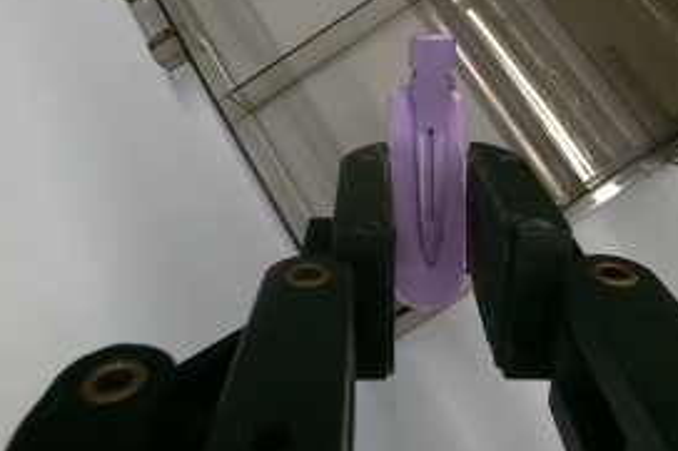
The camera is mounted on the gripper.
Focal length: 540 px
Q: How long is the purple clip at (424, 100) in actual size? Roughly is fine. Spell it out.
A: five centimetres
